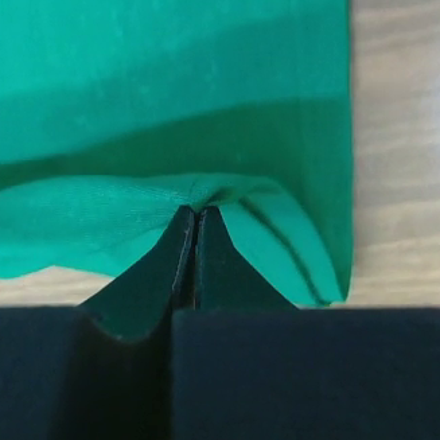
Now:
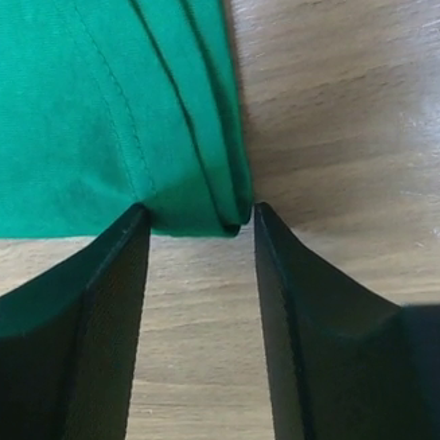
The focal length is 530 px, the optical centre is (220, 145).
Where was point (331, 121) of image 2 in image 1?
[430, 171]
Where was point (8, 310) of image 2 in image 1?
on the gripper
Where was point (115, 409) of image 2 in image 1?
on the gripper
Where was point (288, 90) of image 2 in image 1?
[400, 148]
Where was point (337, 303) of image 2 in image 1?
on the gripper
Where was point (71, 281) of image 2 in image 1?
on the gripper
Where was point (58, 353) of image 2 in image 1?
on the gripper
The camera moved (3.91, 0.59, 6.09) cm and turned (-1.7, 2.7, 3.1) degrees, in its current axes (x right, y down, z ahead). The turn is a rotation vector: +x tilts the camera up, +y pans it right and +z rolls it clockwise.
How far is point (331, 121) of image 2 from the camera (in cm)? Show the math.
In image 1: (430, 171)
Lens distortion: small
With the camera's turn undone = (430, 171) rotated by (1.7, -2.7, -3.1) degrees = (402, 144)
Parallax in x = 402 - 331 = 71 px
Pixels from centre = 402 - 220 = 182 px
Depth = (focal length * move right - pixels from centre * move ahead) / parallax = (530 * 3.91 - 182 * 6.09) / 71 = (2072.3 - 1108.38) / 71 = 963.92 / 71 = 13.6 cm
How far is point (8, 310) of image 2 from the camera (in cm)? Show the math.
In image 1: it moves with the camera, so can't triangulate
Estimated depth ~ 7.7 cm
